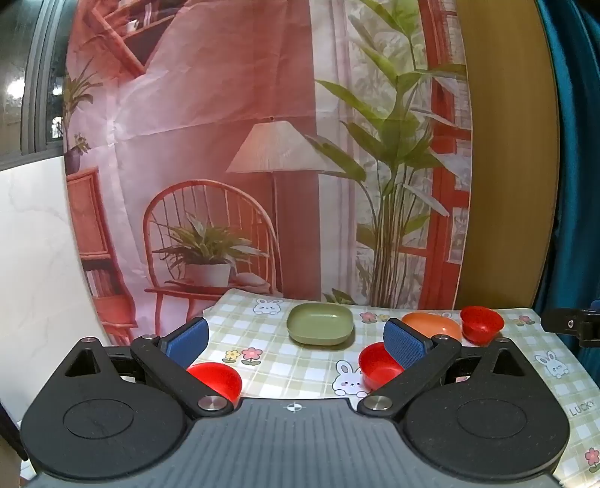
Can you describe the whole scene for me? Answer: A gripper with two dark arms and blue pads faces a table covered with a checked, bunny-patterned cloth. Several red and orange bowls and a green dish sit on the table. Behind it hangs a printed backdrop showing a chair, a lamp and leafy plants, with a teal curtain at the right.
Estimate the distance that separates the checked tablecloth at 308,372 and the green plate at 320,324. (Unit: centimeters) Digits only. Answer: 15.8
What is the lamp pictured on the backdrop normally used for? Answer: A lamp is normally used to light up a room.
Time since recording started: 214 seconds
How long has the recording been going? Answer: 214 seconds
The orange plate at 431,325 vs the checked tablecloth at 308,372: is the first one nearer the camera? Answer: No.
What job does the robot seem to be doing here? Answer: Probably handling or sorting dishes
